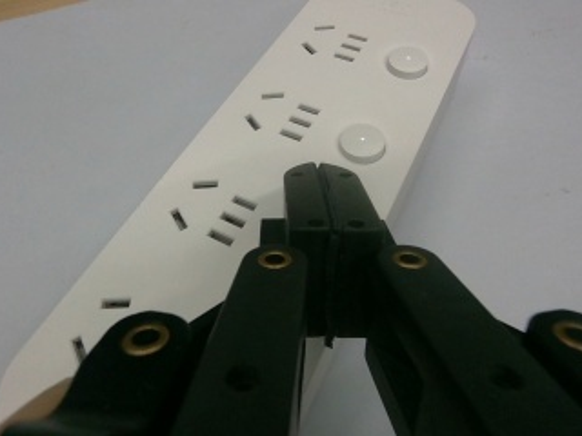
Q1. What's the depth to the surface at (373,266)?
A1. 77 millimeters

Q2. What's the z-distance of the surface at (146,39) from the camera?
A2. 217 millimeters

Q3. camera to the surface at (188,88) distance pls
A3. 194 millimeters

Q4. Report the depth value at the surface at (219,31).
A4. 216 millimeters

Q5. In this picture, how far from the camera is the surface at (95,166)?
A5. 172 millimeters

